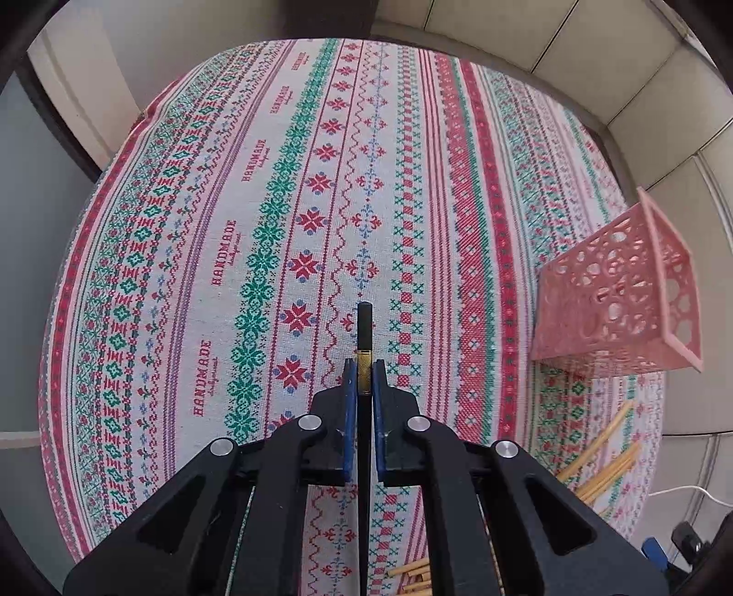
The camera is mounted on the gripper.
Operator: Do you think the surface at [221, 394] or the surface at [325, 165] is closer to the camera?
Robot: The surface at [221, 394]
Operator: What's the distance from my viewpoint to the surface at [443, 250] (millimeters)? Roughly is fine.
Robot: About 167 mm
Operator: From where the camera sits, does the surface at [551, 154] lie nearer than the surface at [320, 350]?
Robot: No
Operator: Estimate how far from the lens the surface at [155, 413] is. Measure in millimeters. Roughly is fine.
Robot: About 118 mm
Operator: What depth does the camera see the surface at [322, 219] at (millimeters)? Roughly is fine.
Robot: About 161 mm
